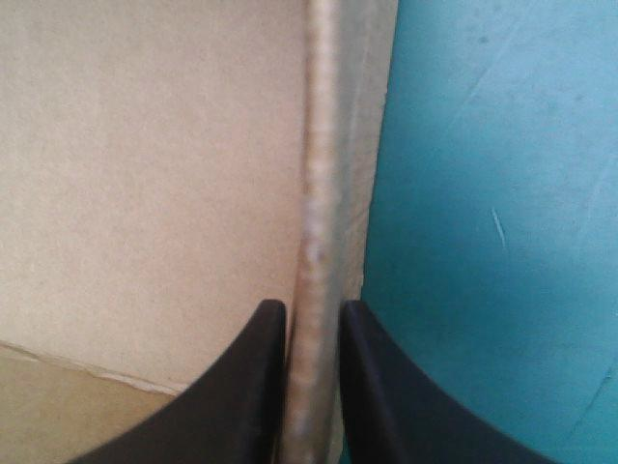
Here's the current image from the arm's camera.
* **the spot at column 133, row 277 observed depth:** 18.2 centimetres
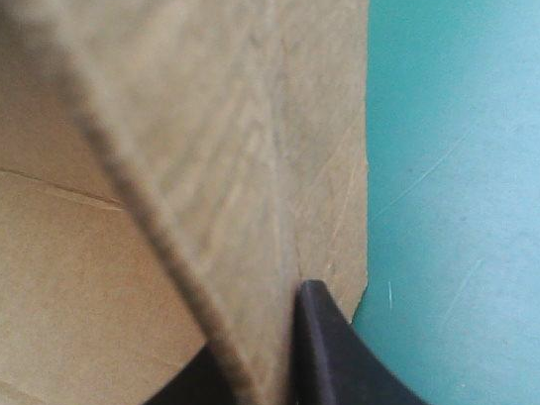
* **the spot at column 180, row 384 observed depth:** 7.7 centimetres
